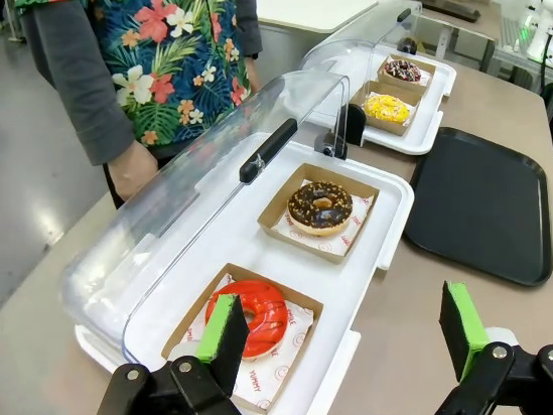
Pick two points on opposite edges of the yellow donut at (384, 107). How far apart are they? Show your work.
True size ~ 9.3 cm
Opposite edges: (365, 102), (409, 113)
Size in pixels = sqrt((409 - 365)**2 + (113 - 102)**2) = 45 px
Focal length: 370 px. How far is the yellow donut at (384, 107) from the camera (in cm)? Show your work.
Distance = focal length * true size / size in pixels = 370 * 9.3 / 45 = 76.5 cm
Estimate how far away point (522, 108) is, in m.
0.88
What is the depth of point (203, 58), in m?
0.59
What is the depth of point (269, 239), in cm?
50.2
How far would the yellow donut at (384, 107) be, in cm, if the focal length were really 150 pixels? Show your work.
Distance = focal length * true size / size in pixels = 150 * 9.3 / 45 = 31.0 cm
